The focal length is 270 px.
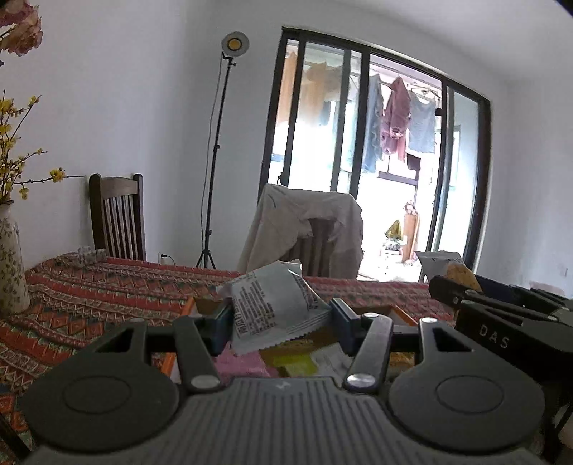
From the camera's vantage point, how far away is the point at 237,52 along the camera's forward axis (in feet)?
4.673

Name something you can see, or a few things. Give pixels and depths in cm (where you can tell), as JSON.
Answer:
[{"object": "red patterned cloth", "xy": [90, 293], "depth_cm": 43.0}, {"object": "stand", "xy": [216, 146], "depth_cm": 164.3}, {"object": "vase", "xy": [11, 261]}, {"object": "beige garment", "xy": [304, 233], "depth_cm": 125.8}, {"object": "wooden chair", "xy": [118, 218], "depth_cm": 88.6}, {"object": "silver snack packet", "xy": [272, 308], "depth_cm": 13.5}]

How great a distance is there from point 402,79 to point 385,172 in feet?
4.878

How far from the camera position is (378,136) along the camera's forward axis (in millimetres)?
2542

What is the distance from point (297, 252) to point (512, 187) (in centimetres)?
269.3

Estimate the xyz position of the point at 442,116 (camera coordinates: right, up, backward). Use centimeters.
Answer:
(156.6, 121.0, -212.4)

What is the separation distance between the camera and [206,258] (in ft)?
5.917

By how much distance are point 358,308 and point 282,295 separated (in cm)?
31.0

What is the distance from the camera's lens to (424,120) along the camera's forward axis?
2.746 meters

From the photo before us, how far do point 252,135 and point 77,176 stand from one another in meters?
1.436

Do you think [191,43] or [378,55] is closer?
[191,43]

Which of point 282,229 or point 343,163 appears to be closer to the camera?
point 282,229

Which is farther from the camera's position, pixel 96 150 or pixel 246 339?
pixel 96 150

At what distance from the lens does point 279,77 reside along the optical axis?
1854 millimetres

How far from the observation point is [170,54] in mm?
1109

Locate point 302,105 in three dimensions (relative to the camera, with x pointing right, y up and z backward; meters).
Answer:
(0.148, 1.104, -2.032)

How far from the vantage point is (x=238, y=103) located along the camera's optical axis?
1806 millimetres

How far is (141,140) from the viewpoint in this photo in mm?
1072
